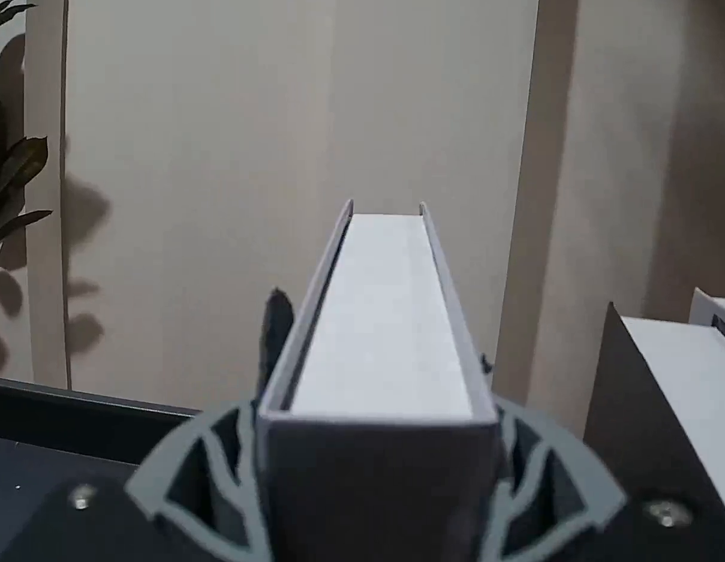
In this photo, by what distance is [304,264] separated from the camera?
170.1cm

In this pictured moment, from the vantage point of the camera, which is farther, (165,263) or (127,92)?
(165,263)

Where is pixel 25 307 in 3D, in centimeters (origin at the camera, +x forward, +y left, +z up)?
(158.4, 93.9, -8.6)

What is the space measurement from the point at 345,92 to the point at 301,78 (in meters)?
0.238

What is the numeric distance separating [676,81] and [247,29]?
120.5cm

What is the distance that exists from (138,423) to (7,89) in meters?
1.368

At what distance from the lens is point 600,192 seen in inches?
63.50

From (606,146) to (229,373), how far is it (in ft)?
4.264

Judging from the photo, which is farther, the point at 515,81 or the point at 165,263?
the point at 165,263

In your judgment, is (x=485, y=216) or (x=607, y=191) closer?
(x=485, y=216)

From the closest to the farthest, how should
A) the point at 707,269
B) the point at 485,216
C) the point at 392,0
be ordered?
the point at 392,0
the point at 485,216
the point at 707,269

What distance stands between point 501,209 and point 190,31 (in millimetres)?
979

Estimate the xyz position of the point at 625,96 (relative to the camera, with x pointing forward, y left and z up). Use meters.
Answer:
(1.539, -0.732, 0.503)

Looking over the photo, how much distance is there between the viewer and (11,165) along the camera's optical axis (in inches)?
55.88

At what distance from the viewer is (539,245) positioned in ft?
5.454

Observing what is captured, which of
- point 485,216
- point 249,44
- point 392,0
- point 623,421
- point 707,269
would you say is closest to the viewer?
point 623,421

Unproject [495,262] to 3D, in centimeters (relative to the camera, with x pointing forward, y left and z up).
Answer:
(147.7, -33.6, 4.1)

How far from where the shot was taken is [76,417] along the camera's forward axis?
0.453 metres

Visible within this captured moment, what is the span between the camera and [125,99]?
160.8 cm

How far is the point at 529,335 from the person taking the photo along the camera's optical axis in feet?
5.686

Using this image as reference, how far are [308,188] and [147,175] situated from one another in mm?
475

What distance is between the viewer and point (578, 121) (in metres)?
1.565

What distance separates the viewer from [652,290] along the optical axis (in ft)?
5.505
